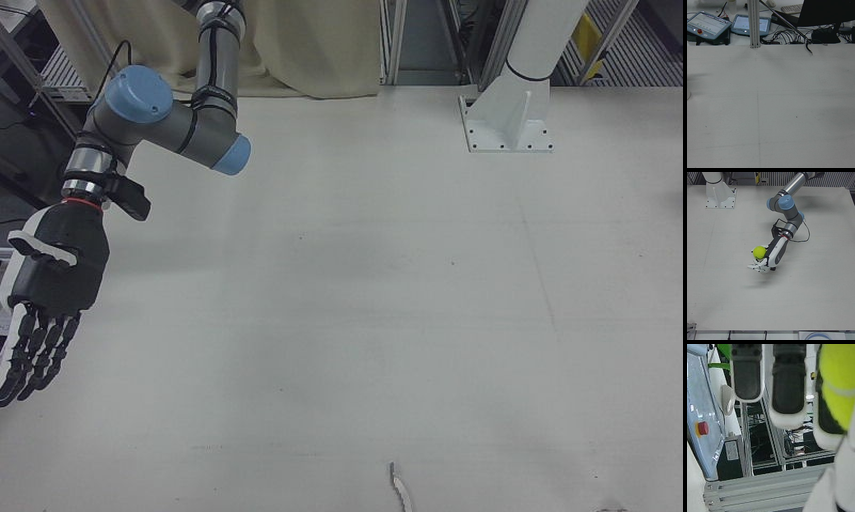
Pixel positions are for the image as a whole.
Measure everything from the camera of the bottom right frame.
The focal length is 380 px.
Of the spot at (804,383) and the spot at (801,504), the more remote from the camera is the spot at (801,504).
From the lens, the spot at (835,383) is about ten centimetres away.
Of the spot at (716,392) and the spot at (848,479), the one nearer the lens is the spot at (848,479).
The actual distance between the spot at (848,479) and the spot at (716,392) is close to one hundred ten centimetres.
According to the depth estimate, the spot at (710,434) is ninety-two centimetres from the camera.
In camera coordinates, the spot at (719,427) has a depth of one hundred two centimetres.
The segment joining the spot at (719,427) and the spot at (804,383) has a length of eighty-five centimetres.
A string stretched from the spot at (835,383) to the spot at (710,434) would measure eighty-four centimetres.
